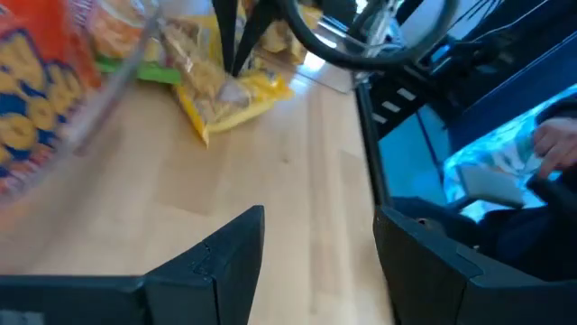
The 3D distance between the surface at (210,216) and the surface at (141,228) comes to 5 centimetres.
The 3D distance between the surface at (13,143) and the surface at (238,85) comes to 18 centimetres.
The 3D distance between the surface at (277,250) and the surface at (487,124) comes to 267 centimetres.
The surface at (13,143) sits 14 centimetres from the camera.
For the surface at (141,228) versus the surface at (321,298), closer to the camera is the surface at (141,228).
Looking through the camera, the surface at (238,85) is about 28 centimetres away.
